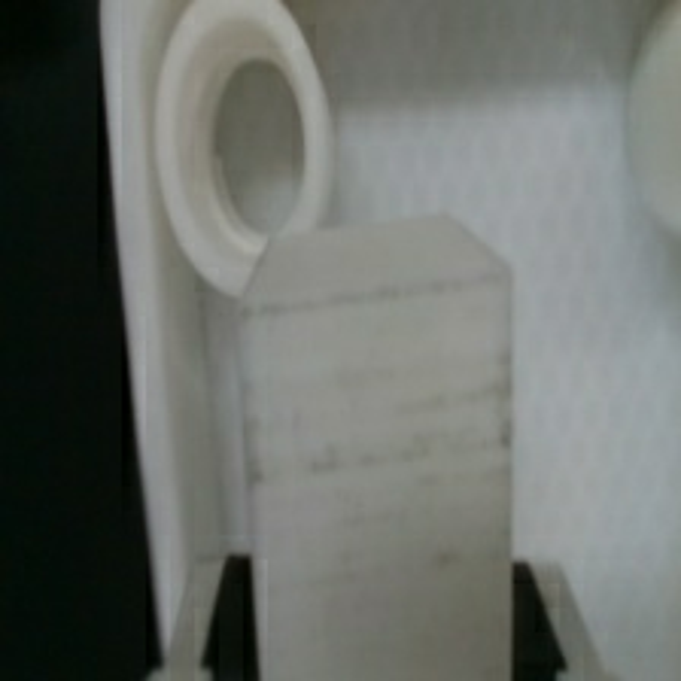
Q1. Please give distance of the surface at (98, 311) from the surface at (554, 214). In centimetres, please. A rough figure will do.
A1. Around 12 centimetres, point to point.

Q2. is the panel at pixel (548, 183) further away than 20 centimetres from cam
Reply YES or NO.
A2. NO

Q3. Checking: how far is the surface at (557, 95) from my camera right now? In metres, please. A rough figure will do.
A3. It's roughly 0.12 metres from the lens.

